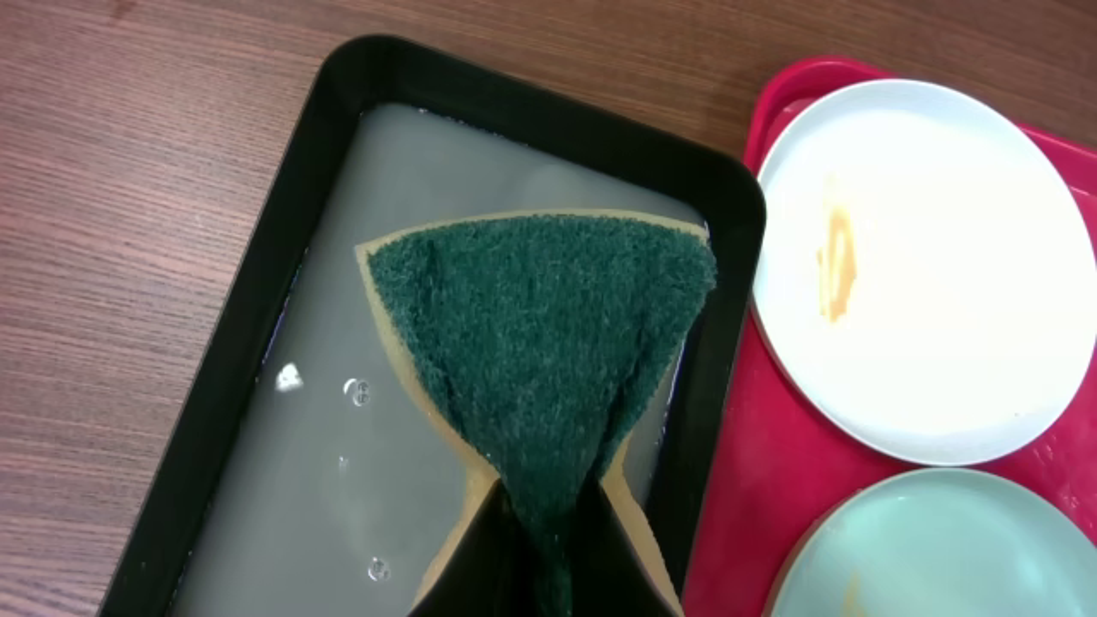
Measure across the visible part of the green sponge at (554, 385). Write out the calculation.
Real size ≈ 4.4 cm
Endpoints: (462, 435), (699, 308)
Size in the image = √((699 - 462)² + (435 - 308)²) = 269 px
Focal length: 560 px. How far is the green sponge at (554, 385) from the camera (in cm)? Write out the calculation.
Depth = focal length · real size / size in the image = 560 · 4.4 / 269 = 9.2 cm
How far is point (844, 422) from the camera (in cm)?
25.8
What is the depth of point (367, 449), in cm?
23.0
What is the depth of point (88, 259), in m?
0.227
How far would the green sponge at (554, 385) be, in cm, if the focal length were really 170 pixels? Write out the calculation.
Depth = focal length · real size / size in the image = 170 · 4.4 / 269 = 2.8 cm
